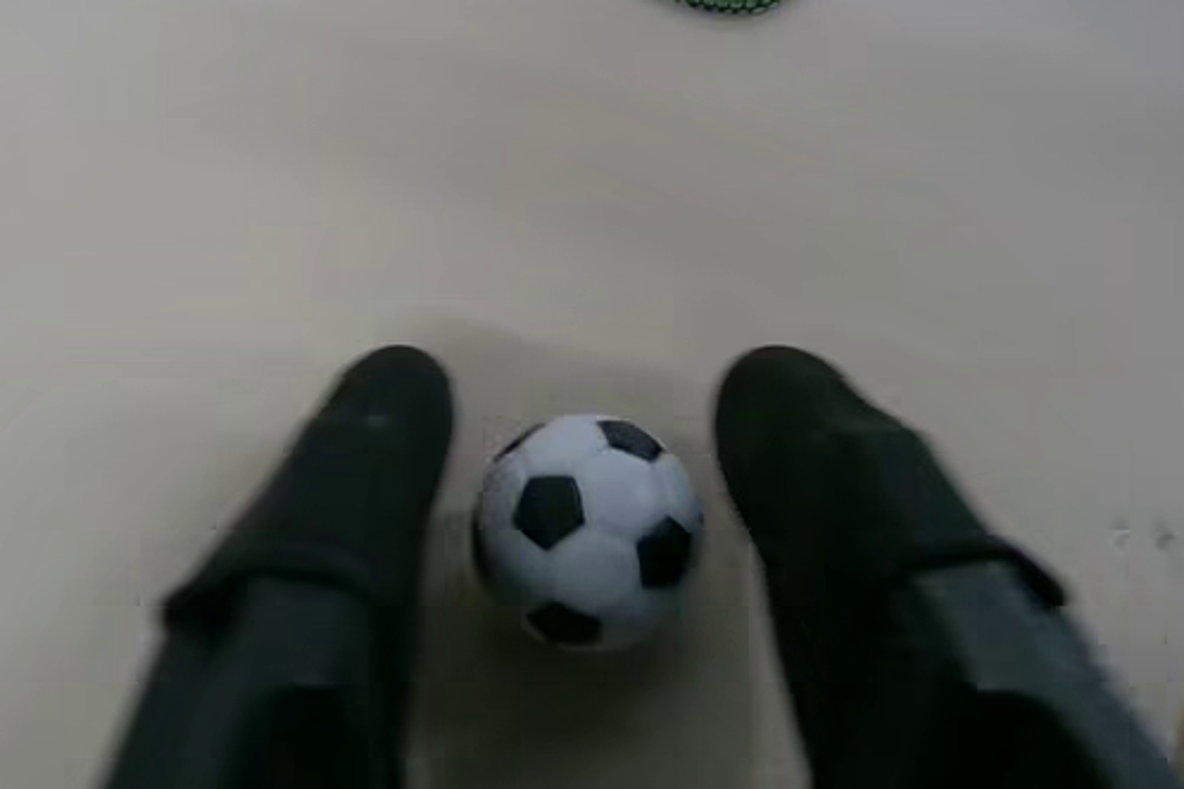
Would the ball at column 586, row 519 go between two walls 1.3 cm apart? no
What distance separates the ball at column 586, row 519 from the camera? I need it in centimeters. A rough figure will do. about 9 cm
